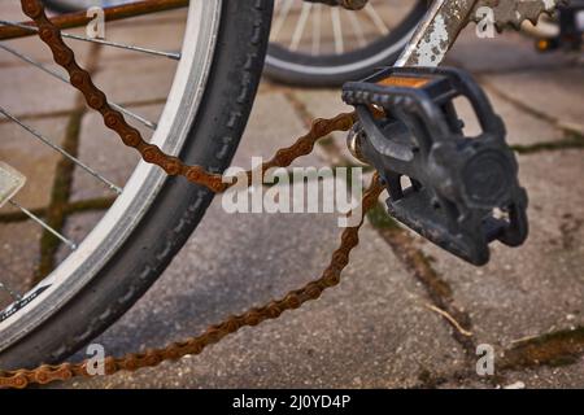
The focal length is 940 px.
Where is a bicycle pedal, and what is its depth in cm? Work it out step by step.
Position in the image: (439, 158)
Opposite edges: (379, 73), (506, 244)
Size in pixels = √((506 - 379)² + (244 - 73)²) = 213 px
Actual size ≈ 11.5 cm
Distance = focal length · actual size / size in pixels = 940 · 11.5 / 213 = 50.8 cm
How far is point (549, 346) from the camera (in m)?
0.659
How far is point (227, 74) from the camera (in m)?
0.595
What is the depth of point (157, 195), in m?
0.608
